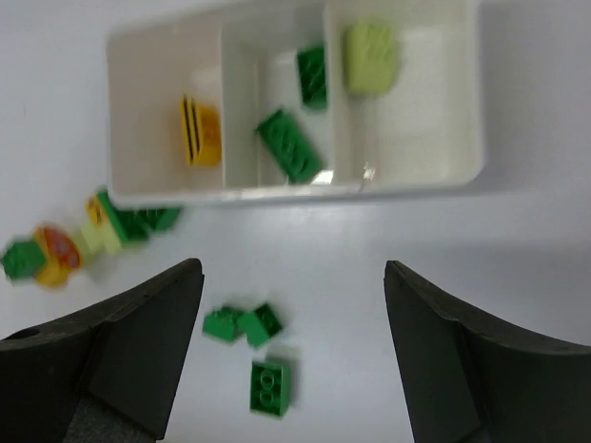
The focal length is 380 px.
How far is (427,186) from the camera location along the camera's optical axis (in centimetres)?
22.9

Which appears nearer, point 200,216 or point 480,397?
point 480,397

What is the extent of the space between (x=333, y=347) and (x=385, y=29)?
0.269m

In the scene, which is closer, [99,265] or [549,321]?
[549,321]

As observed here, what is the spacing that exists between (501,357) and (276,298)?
299 mm

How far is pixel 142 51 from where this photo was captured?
12.57 inches

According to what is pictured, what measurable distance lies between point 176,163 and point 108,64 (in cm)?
9.9

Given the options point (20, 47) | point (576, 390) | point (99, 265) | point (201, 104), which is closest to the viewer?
point (576, 390)

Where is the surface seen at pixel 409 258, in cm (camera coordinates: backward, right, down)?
(-30.6, 9.5, 3.0)

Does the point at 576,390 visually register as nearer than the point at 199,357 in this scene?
Yes

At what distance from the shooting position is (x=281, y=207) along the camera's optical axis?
345 mm

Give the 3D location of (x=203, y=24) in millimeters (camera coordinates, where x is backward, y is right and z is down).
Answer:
(-285, -71, -151)

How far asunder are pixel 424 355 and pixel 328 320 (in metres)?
0.241

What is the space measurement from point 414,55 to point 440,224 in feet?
0.458

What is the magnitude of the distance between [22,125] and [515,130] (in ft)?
1.758

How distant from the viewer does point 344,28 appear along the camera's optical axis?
0.280 metres

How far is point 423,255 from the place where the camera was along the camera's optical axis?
30.3 cm

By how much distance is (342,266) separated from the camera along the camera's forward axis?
0.327 metres

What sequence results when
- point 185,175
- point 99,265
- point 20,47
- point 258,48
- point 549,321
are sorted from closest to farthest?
point 549,321 < point 258,48 < point 185,175 < point 99,265 < point 20,47

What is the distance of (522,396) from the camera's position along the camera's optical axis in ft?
0.179

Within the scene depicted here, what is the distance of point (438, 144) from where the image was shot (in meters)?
0.295

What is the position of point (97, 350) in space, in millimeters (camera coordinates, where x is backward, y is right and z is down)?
(-78, -41, 27)

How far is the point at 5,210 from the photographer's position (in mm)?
475
